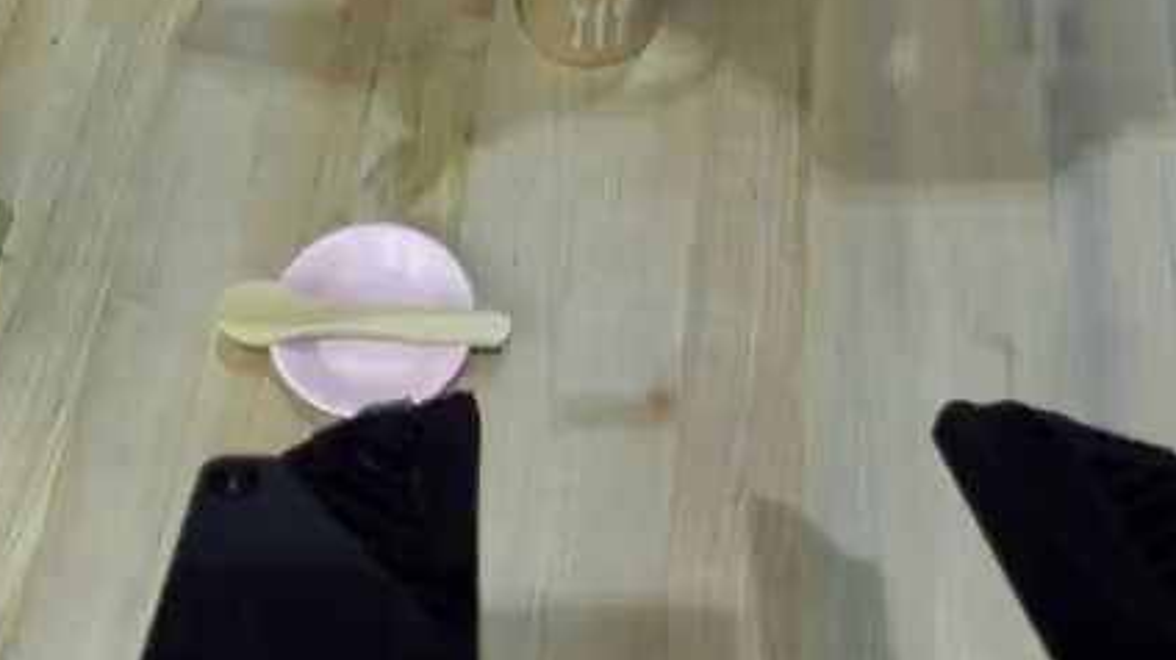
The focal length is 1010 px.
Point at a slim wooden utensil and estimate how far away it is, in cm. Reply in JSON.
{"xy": [367, 325], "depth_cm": 37.8}
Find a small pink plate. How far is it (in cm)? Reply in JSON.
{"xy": [375, 262], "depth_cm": 39.5}
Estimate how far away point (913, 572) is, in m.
0.351
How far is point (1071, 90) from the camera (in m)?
0.415
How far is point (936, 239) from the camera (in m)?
0.395
